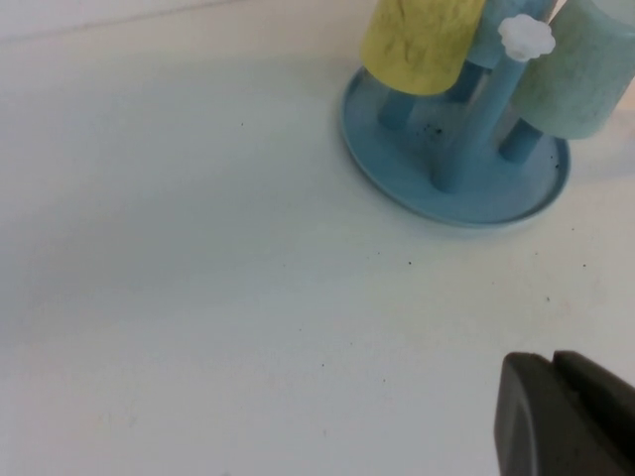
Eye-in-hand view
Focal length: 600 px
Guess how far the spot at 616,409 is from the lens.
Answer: The camera is 8.9 centimeters from the spot at 616,409.
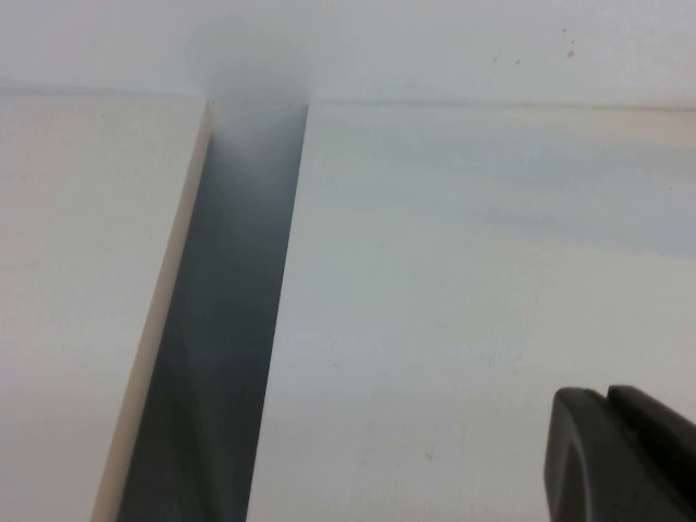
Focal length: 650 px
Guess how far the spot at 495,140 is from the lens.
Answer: The camera is 54.0 centimeters from the spot at 495,140.
